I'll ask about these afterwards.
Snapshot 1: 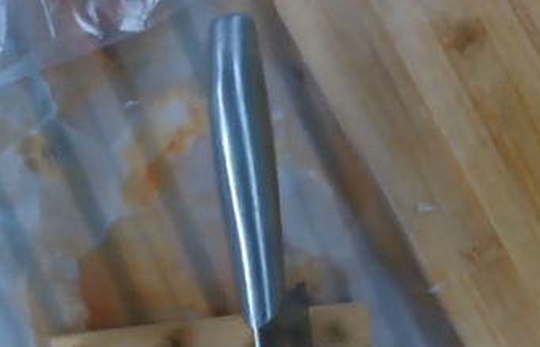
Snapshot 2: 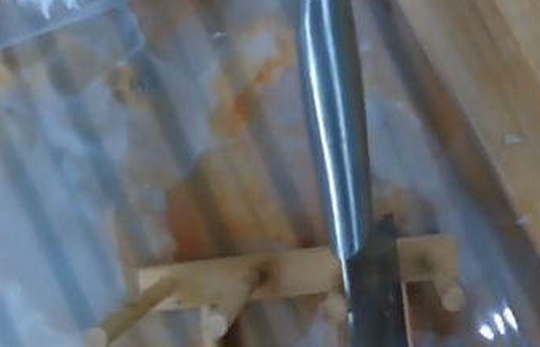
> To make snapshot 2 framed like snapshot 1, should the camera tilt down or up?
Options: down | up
up
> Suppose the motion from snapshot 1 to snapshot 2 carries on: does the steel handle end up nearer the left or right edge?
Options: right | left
right
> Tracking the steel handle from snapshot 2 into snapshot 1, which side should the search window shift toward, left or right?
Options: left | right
left
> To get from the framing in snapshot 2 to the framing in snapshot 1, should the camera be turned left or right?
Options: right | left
right
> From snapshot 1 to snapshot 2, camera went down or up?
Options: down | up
down
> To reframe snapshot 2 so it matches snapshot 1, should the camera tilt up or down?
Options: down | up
up
